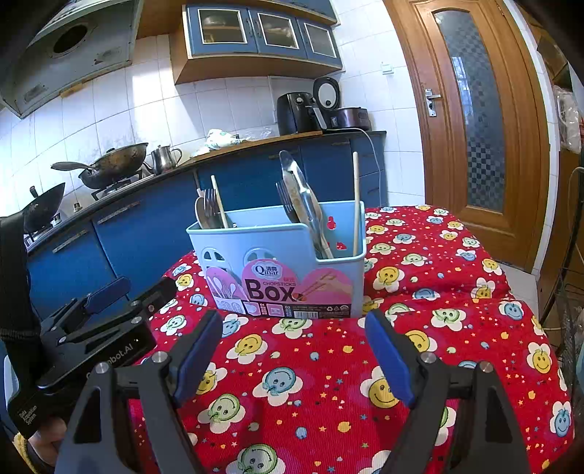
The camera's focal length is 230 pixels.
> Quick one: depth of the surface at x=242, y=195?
78.5 centimetres
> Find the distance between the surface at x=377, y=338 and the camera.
8.9 centimetres
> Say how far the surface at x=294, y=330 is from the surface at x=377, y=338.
14.2 centimetres
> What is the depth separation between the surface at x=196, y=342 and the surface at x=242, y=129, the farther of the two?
111.2 centimetres
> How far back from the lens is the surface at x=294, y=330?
21.9 centimetres
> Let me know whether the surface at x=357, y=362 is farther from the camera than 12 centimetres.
yes
